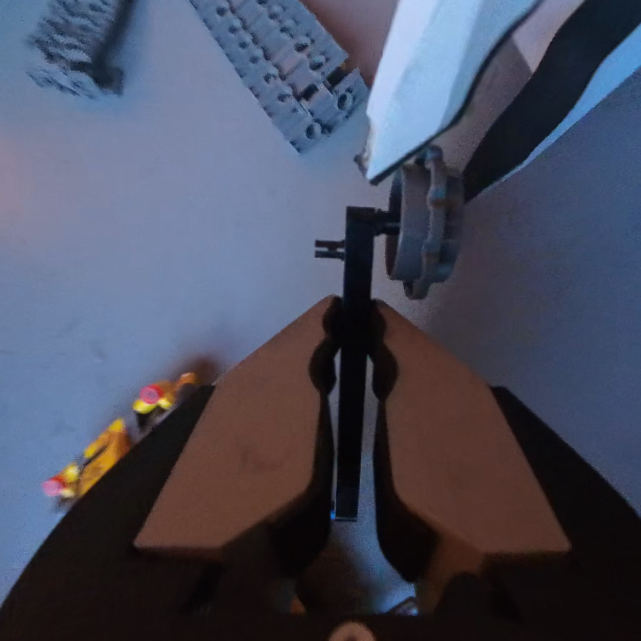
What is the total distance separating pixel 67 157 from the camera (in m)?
0.237

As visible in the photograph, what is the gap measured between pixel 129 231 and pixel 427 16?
17.5 cm

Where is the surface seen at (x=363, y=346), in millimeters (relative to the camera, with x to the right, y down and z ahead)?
(13, 8, 126)

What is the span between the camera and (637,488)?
5.67 inches

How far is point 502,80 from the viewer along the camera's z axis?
0.168 metres

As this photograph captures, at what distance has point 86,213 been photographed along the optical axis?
0.232 meters

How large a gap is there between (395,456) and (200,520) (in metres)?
0.034

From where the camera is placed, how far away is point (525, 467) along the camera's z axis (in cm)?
7.3

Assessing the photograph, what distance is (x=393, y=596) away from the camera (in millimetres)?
171

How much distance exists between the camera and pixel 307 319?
0.119 meters

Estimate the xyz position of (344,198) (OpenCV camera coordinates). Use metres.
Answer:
(0.011, -0.050, 0.187)

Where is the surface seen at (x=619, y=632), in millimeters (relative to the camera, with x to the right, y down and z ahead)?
(37, 39, 50)

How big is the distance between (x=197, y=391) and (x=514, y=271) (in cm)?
12.5

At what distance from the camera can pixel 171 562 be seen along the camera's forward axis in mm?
63

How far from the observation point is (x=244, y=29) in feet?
0.641
